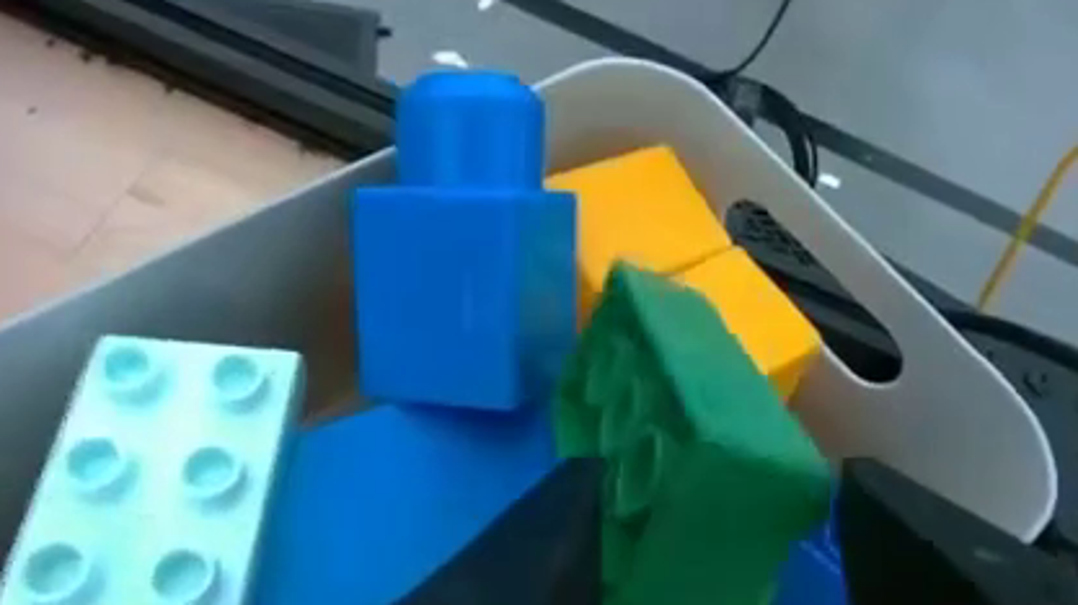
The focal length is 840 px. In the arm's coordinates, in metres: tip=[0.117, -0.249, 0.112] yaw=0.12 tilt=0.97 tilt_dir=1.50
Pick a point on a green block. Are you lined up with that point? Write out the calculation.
Green block: pixel (670, 404)
Going straight down, the gripper lands at: (729, 488)
Gap right in the image ≈ -0.009 m
Gap up in the image ≈ 0.008 m
Image right, in the arm's axes = (cos(yaw), sin(yaw)) = (cos(0.12), sin(0.12)) = (0.993, 0.120)
Image up, in the arm's axes = (-sin(yaw), cos(yaw)) = (-0.120, 0.993)
Move = gap right * image right + gap up * image up = -0.009 * (0.993, 0.120) + 0.008 * (-0.120, 0.993) = (-0.010, 0.007) m
Goal = tip + move = (0.117, -0.249) + (-0.010, 0.007) = (0.107, -0.242) m
Length of the move = sqrt((-0.010)^2 + 0.007^2) = 0.012 m
Lined up (within 0.02 m)? 0.012 < 0.02, so yes
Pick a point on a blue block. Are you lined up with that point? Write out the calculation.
Blue block: pixel (464, 236)
Going straight down, the gripper lands at: (729, 488)
Gap right in the image ≈ -0.038 m
Gap up in the image ≈ 0.049 m
Image right, in the arm's axes = (cos(yaw), sin(yaw)) = (cos(0.12), sin(0.12)) = (0.993, 0.120)
Image up, in the arm's axes = (-sin(yaw), cos(yaw)) = (-0.120, 0.993)
Move = gap right * image right + gap up * image up = -0.038 * (0.993, 0.120) + 0.049 * (-0.120, 0.993) = (-0.044, 0.044) m
Goal = tip + move = (0.117, -0.249) + (-0.044, 0.044) = (0.073, -0.205) m
Length of the move = sqrt((-0.044)^2 + 0.044^2) = 0.062 m
Lined up (within 0.02 m)? 0.062 >= 0.02, so no
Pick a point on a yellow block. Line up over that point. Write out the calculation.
Yellow block: pixel (779, 339)
Going straight down, the gripper lands at: (729, 488)
Gap right in the image ≈ 0.031 m
Gap up in the image ≈ 0.058 m
Image right, in the arm's axes = (cos(yaw), sin(yaw)) = (cos(0.12), sin(0.12)) = (0.993, 0.120)
Image up, in the arm's axes = (-sin(yaw), cos(yaw)) = (-0.120, 0.993)
Move = gap right * image right + gap up * image up = 0.031 * (0.993, 0.120) + 0.058 * (-0.120, 0.993) = (0.024, 0.061) m
Goal = tip + move = (0.117, -0.249) + (0.024, 0.061) = (0.141, -0.188) m
Length of the move = sqrt(0.024^2 + 0.061^2) = 0.066 m
Lined up before the move (within 0.02 m)? 0.066 >= 0.02, so no
